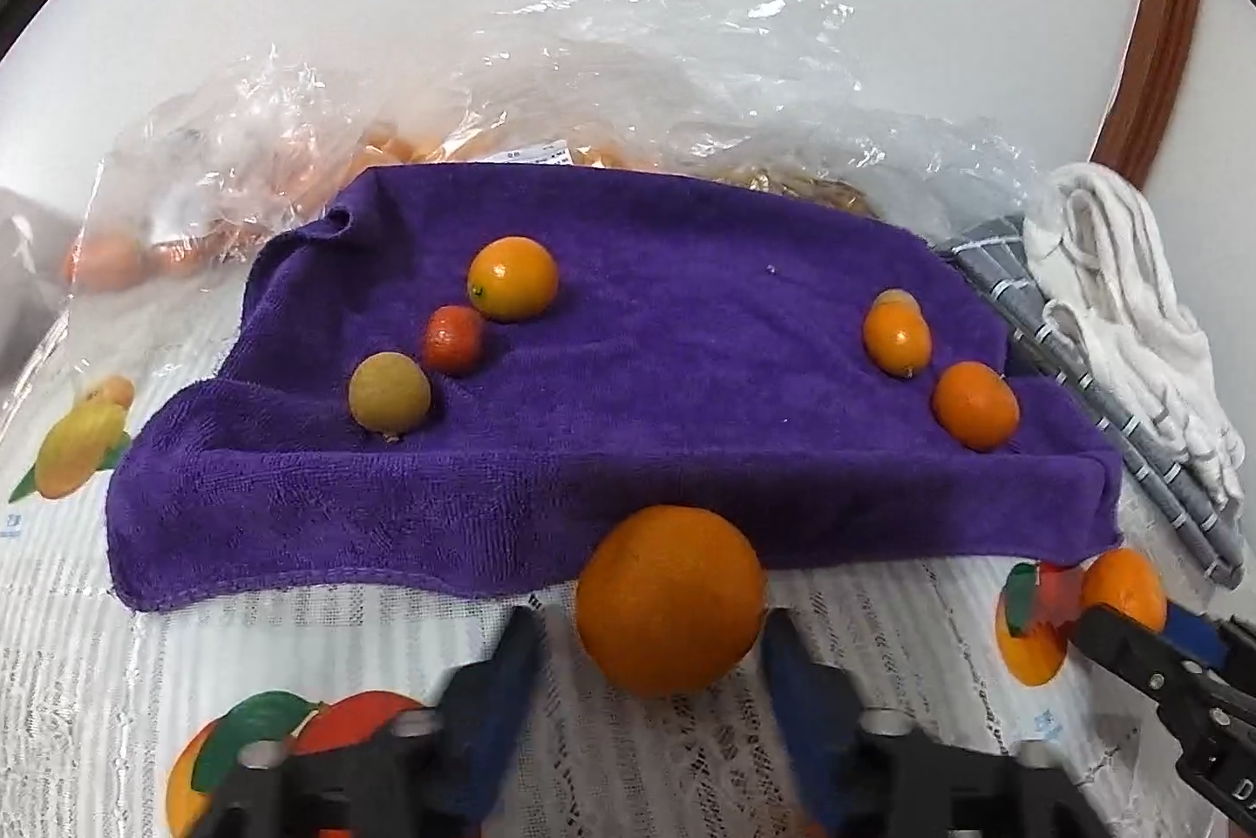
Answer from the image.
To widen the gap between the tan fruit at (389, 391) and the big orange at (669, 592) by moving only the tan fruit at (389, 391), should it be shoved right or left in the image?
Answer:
left
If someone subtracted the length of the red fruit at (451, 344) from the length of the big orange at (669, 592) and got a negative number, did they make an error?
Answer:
yes
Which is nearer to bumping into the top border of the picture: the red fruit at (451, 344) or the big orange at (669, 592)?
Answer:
the red fruit
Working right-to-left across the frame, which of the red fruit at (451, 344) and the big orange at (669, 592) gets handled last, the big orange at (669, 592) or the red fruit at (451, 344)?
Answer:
the red fruit
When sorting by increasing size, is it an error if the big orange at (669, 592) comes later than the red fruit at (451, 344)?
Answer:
no
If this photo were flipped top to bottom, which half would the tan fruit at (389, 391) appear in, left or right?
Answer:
left
